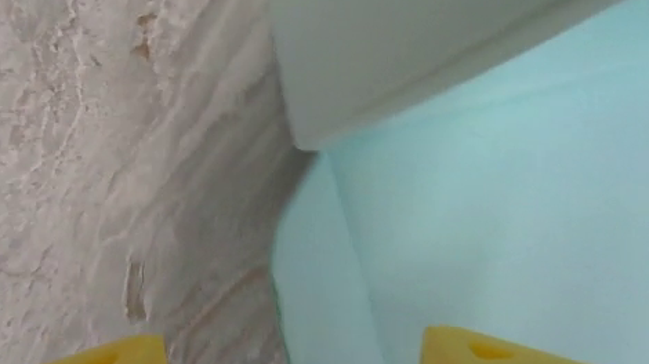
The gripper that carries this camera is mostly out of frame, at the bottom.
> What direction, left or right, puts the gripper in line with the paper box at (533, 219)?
right
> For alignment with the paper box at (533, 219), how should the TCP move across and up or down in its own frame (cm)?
right 9.1, then down 3.6
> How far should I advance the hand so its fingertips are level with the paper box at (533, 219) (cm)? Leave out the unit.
9.9
